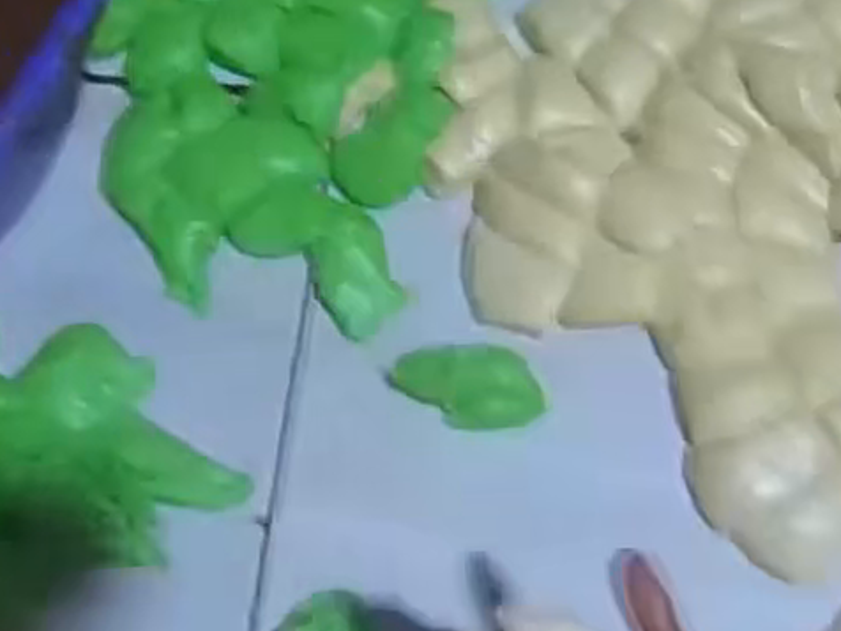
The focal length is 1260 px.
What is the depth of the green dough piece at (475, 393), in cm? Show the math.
Edges: (389, 385), (542, 386)
True size ≈ 6.9 cm
Size in pixels = √((542 − 389)² + (386 − 385)²) = 153 px
Depth = focal length × true size ÷ size in pixels = 1260 × 6.9 ÷ 153 = 56.8 cm
